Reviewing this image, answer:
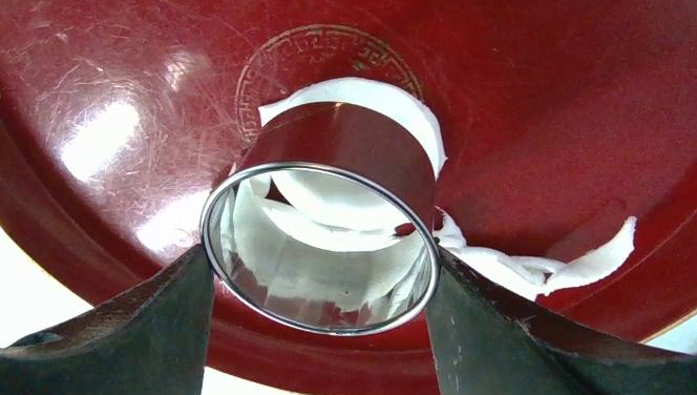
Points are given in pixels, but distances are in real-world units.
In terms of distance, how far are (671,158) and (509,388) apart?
126 mm

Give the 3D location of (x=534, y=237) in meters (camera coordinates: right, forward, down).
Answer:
(0.076, 0.190, 0.017)

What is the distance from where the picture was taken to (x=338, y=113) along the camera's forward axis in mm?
126

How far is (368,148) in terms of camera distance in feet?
0.39

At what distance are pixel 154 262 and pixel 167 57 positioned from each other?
0.370 feet

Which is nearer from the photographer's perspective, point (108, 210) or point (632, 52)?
point (632, 52)

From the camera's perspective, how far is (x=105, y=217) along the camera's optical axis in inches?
8.25

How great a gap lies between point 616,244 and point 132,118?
197 millimetres

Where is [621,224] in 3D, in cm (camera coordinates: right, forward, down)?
(10.7, 18.1, 1.0)

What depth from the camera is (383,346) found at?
240 millimetres

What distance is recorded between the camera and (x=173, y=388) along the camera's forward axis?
3.81 inches

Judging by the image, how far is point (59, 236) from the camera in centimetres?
20.4

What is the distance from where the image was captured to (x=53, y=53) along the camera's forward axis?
0.16m

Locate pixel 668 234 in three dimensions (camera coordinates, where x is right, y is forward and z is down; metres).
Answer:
(0.122, 0.179, 0.014)

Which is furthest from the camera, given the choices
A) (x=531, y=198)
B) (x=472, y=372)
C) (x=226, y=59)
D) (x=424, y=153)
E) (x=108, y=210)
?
(x=108, y=210)

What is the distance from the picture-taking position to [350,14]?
0.14m

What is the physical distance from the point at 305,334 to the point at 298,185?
12.3 centimetres

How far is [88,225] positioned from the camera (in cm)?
21.1

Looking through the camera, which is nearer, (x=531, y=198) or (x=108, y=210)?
(x=531, y=198)

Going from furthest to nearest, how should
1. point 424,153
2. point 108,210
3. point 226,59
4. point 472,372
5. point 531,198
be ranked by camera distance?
point 108,210 > point 531,198 > point 226,59 > point 424,153 > point 472,372

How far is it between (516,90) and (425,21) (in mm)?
39

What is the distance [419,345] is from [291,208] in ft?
0.41

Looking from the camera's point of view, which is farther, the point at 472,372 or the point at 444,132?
the point at 444,132
